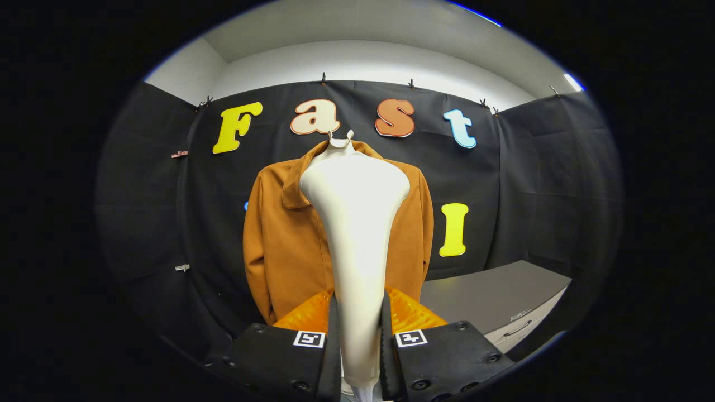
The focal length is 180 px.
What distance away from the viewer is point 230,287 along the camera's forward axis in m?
0.695

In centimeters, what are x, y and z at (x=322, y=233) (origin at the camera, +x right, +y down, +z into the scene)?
(-8.1, 6.0, 37.1)

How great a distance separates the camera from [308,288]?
0.361 metres

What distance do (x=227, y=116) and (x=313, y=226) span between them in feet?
3.166

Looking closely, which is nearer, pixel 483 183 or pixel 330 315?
pixel 330 315

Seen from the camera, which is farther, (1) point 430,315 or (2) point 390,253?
(2) point 390,253

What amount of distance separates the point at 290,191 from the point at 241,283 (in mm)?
747

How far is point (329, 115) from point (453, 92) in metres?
0.854

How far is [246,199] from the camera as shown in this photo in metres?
0.700

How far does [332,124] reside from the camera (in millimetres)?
779

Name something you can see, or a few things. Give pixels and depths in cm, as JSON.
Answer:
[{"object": "gray cabinet", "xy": [491, 301], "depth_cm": 32.2}, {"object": "white steamer", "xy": [356, 223], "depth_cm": 11.7}, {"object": "brown jacket", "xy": [280, 240], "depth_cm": 36.0}]

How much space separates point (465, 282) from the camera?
1.506 feet

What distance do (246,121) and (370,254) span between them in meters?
1.014

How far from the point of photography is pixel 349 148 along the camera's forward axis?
16.22 inches

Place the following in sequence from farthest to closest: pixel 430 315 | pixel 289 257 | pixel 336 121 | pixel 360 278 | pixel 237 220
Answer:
pixel 336 121
pixel 237 220
pixel 289 257
pixel 360 278
pixel 430 315

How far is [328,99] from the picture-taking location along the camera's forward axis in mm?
777

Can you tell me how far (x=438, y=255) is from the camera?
0.892 meters

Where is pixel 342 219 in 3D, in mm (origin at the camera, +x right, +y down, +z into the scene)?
(-13, 8, 119)
